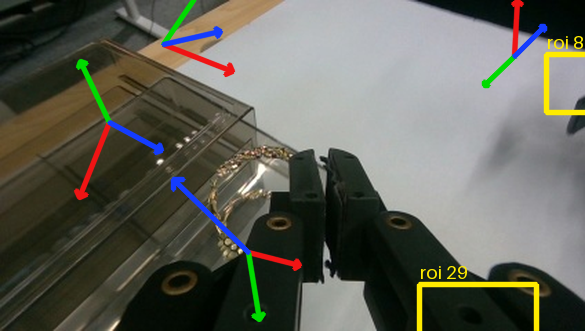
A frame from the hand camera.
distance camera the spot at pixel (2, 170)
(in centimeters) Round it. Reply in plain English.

The camera is 20 centimeters from the spot at pixel (2, 170).

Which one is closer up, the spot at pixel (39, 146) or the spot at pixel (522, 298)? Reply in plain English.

The spot at pixel (522, 298) is the nearer one.

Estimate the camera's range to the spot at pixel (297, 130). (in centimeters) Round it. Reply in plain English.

30 centimeters, roughly.

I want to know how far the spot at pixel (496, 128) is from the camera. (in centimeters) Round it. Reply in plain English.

Estimated at 30 centimeters.

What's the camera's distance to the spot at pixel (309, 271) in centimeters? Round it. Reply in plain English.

About 8 centimeters from the camera.

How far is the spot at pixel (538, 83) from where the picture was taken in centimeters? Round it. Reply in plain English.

Its depth is about 34 centimeters.

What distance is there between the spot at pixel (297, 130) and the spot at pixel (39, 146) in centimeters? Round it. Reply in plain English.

That's roughly 20 centimeters.

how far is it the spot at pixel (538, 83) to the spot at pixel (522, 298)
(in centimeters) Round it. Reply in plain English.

roughly 39 centimeters

